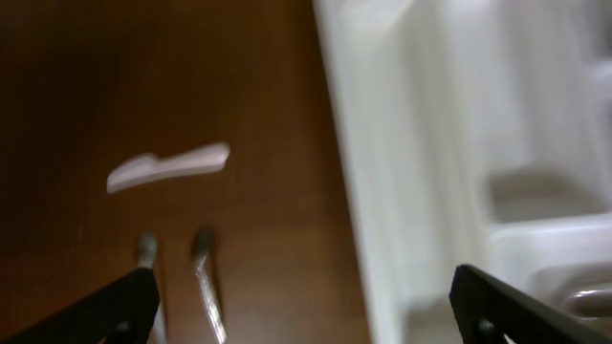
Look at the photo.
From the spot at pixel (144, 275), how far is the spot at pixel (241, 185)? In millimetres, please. Straight line: 248 millimetres.
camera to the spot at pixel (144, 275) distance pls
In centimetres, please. 8.9 centimetres, roughly.
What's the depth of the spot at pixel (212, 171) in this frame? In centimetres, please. 34.6 centimetres or so.
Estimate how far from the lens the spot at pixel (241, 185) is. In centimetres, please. Approximately 33.5 centimetres.
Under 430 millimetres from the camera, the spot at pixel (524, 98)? Yes
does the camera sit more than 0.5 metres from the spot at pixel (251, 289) No
